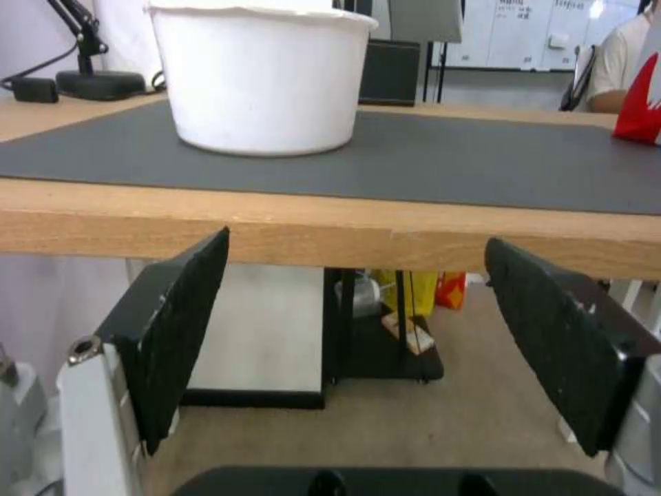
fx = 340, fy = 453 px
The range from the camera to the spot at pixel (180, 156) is 0.31 metres.
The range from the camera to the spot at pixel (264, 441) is 1.04 metres.
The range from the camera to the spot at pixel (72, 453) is 0.06 metres.
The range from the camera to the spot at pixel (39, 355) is 1.01 metres.
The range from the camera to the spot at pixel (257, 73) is 0.28 metres.
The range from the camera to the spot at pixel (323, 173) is 0.29 metres.
